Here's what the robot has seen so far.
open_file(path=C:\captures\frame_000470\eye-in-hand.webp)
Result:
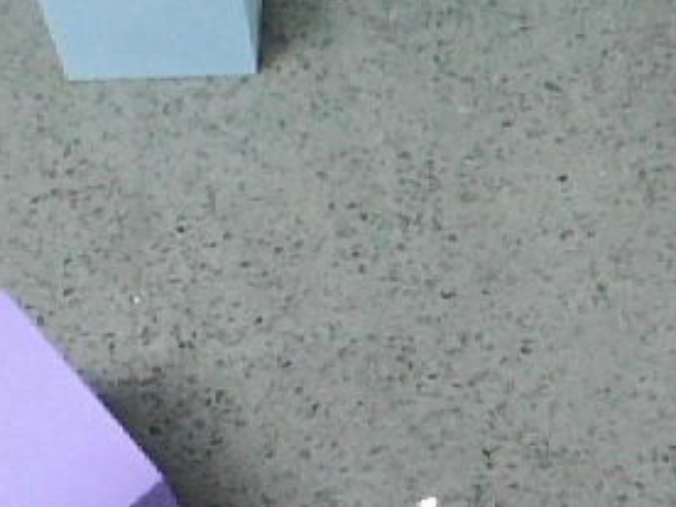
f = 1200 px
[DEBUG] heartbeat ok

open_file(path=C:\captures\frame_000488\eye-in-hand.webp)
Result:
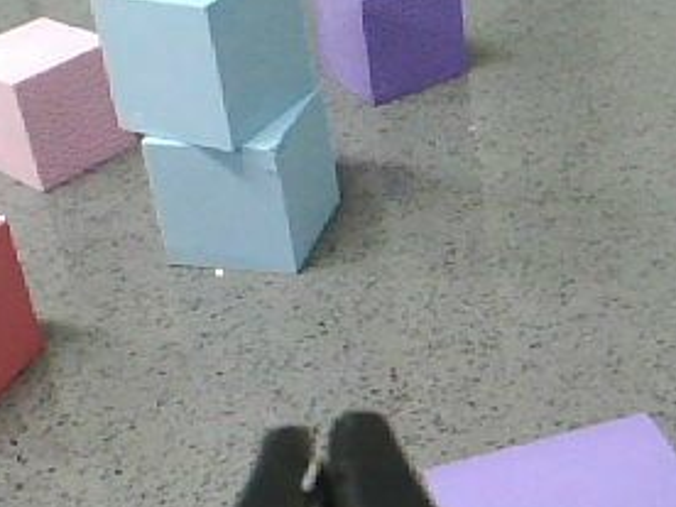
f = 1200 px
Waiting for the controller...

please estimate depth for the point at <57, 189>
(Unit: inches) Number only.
23.2
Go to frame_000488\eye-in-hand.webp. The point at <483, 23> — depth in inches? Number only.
27.4
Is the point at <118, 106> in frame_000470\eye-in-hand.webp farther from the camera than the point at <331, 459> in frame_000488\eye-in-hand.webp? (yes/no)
yes
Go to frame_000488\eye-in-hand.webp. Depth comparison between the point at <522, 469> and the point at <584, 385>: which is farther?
point at <584, 385>
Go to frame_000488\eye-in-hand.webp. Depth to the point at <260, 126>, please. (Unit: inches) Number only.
18.8
